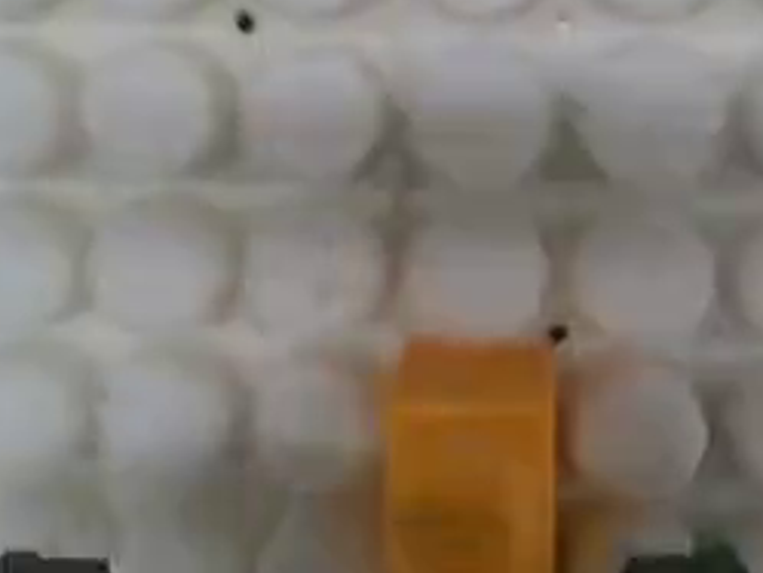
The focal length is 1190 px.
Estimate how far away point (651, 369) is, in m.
0.232
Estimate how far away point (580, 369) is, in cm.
24.1
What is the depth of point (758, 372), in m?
0.236
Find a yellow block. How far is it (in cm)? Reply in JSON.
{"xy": [473, 528], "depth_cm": 19.8}
